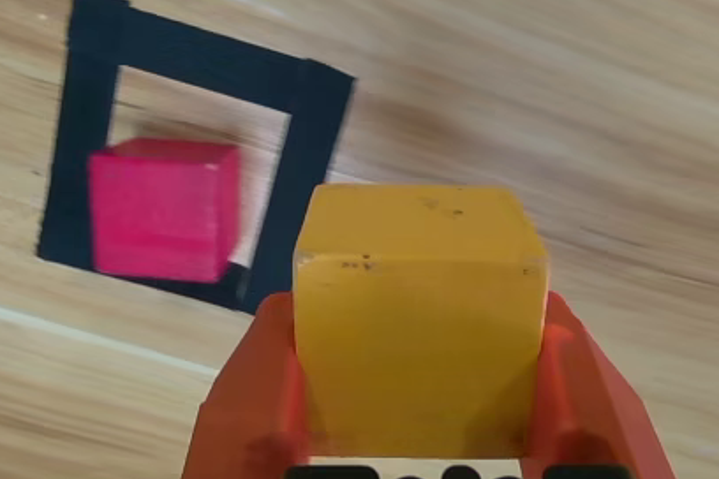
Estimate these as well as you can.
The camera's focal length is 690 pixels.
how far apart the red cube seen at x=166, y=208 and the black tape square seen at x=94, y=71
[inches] Around 3 inches.
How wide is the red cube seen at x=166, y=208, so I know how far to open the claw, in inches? Around 2 inches.
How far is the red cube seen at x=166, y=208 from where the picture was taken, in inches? Around 9 inches.
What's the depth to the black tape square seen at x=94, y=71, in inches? Around 10 inches.
